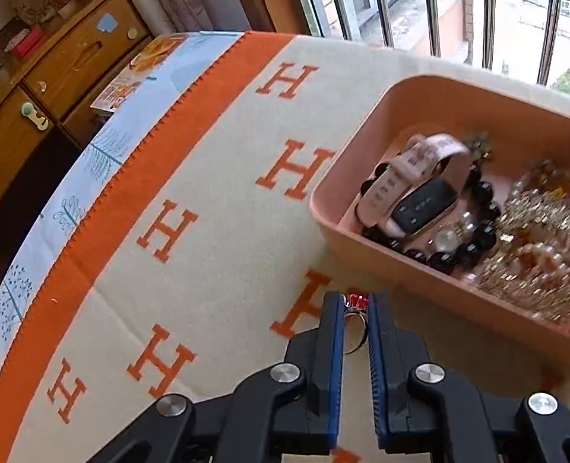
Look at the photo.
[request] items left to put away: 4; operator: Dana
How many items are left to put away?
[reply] 4 items
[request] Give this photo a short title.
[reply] Sorting the Jewelry
[request] Is the camera closer to the blanket seen at (184, 187) than to the pink tray seen at (345, 158)? Format: JSON
[reply] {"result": false}
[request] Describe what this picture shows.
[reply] A black gripper holds a small ring with red on it above a cream cloth printed with orange letters, next to a pink container of jewelry.
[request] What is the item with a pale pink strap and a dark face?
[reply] A watch
